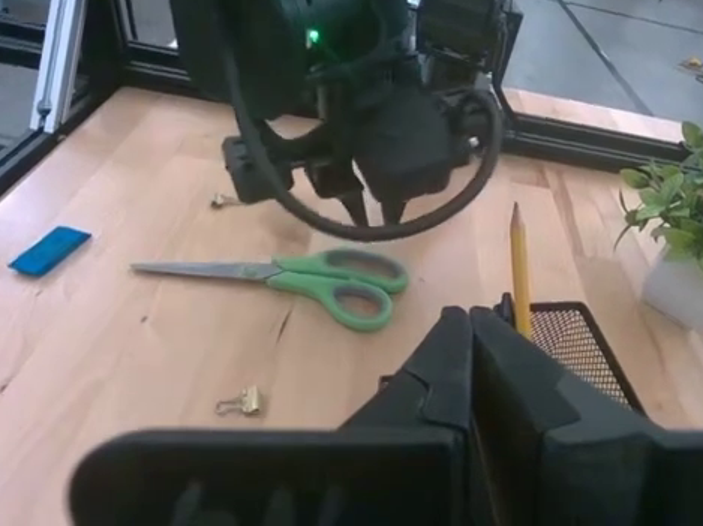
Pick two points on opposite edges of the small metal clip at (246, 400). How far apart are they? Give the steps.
Actual size ≈ 2.1 cm
Endpoints: (224, 400), (261, 400)
Size in the image = 261 - 224 = 37 px
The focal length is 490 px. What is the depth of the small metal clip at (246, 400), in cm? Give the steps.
Depth = focal length * actual size / size in the image = 490 * 2.1 / 37 = 27.8 cm
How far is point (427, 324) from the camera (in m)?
0.355
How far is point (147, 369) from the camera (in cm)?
28.6
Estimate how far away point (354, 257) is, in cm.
38.6
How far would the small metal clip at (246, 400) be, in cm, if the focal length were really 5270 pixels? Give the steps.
Depth = focal length * actual size / size in the image = 5270 * 2.1 / 37 = 299.1 cm
